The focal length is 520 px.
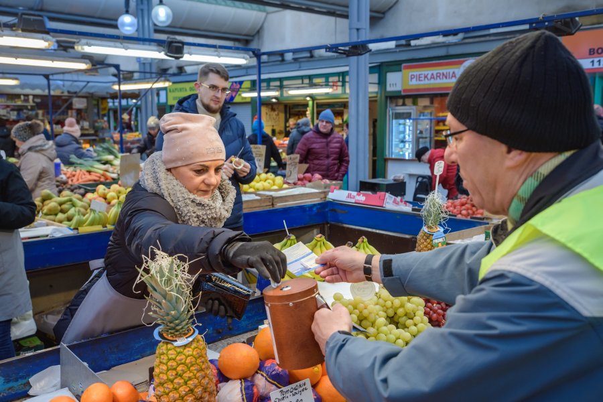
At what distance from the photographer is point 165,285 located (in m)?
1.38

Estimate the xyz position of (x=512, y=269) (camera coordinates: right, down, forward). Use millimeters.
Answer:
(363, 117, 894)

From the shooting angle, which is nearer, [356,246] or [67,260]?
[356,246]

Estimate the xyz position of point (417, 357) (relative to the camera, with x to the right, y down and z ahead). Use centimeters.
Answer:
(22, 29, 97)

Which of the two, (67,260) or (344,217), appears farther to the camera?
(344,217)

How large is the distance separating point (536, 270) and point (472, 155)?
0.31m

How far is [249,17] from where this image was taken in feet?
51.2

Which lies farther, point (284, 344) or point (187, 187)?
point (187, 187)

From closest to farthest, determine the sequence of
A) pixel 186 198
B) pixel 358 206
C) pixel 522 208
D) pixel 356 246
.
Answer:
pixel 522 208 → pixel 186 198 → pixel 356 246 → pixel 358 206

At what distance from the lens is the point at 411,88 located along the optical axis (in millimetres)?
11945

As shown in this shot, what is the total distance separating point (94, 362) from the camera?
1893 mm

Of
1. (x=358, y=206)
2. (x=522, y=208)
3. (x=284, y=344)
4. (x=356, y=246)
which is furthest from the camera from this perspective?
(x=358, y=206)

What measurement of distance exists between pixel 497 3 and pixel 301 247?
1020cm

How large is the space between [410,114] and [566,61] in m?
11.5

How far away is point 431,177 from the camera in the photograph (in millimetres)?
9008

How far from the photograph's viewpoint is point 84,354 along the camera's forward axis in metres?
1.88

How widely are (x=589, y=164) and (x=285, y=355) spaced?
830 millimetres

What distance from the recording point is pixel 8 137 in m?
9.27

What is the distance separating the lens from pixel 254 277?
11.6 ft

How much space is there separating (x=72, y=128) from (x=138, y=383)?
29.5 feet

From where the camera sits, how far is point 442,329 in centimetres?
97

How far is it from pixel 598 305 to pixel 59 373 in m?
1.72

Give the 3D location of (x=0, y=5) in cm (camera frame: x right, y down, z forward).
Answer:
(-626, -407, 1079)
